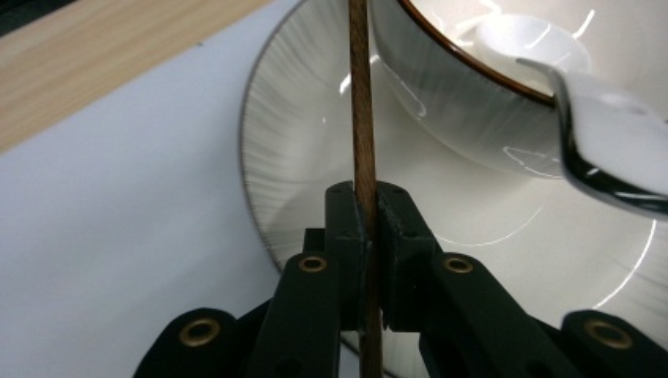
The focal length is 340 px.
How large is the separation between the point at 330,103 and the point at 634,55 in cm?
11.6

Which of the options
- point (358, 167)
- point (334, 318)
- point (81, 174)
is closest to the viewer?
point (334, 318)

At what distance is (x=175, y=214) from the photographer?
14.1 cm

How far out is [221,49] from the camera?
0.170 metres

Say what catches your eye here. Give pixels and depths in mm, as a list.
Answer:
- saucer [292,142]: 134 mm

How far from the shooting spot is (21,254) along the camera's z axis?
0.136 m

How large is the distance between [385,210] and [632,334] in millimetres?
50

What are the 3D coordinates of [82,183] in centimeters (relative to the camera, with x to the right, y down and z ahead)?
(-10.8, -0.3, 14.6)

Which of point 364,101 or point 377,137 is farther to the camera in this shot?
point 377,137

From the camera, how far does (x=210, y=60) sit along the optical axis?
0.168 metres

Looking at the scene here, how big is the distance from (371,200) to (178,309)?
0.088 m

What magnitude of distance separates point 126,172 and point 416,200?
0.407ft

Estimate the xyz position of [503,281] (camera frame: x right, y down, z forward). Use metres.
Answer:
(0.063, 0.034, 0.126)

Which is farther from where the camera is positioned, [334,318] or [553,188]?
[553,188]

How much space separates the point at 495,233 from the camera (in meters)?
0.134

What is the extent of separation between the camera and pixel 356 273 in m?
0.076

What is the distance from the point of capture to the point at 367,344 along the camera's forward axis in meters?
0.085

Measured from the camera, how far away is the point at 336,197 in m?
0.093
